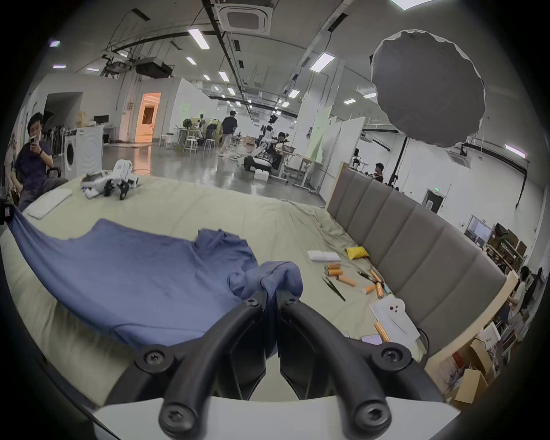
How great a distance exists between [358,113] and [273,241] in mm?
8021

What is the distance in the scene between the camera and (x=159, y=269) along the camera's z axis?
357 millimetres

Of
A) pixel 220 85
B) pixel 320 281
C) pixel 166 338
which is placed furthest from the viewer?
pixel 220 85

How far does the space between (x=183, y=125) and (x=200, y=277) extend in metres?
6.569

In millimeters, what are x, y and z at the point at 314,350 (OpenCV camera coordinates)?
(17, 56, 54)

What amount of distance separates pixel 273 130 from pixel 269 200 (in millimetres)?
3233

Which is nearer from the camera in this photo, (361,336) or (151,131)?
(361,336)

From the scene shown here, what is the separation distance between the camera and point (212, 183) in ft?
8.305

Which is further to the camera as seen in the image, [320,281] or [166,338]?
[320,281]

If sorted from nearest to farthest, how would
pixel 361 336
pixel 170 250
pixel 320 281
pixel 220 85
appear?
pixel 361 336 → pixel 170 250 → pixel 320 281 → pixel 220 85

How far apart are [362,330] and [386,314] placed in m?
0.136

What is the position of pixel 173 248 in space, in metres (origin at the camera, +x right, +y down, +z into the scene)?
(-0.320, 0.088, 0.443)

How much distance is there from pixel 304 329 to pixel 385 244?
72.7 centimetres

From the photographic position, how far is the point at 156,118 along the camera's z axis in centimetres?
454.6

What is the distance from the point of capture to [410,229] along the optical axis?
1.623 feet

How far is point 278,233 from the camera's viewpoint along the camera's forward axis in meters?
0.702

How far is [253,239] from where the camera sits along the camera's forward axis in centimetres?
61.9

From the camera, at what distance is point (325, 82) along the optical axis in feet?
14.113

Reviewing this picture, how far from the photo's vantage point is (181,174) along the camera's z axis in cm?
259.8

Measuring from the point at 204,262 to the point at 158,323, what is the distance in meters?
0.227

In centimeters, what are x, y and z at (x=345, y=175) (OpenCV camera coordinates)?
(46.6, -29.7, 99.1)

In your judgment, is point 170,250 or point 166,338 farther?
point 170,250

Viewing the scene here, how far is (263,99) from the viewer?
5.823 m
